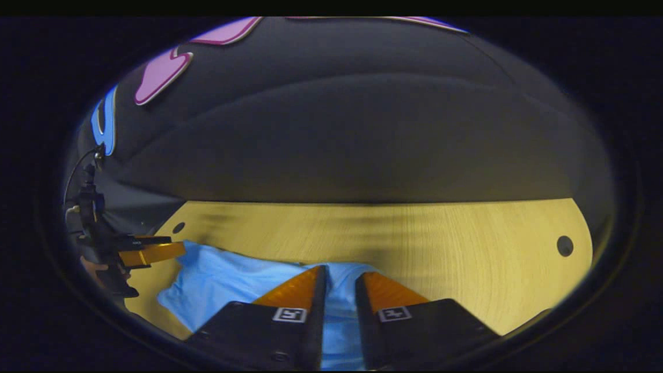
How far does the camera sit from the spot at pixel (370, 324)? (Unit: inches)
~2.1 in

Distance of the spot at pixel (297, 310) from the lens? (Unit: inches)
~2.6 in

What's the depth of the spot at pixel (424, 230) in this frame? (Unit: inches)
~9.2 in

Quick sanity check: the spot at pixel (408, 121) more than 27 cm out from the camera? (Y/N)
N

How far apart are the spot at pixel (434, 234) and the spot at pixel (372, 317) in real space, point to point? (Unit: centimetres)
~21.2 cm

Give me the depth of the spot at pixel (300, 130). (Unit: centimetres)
~17.5 cm

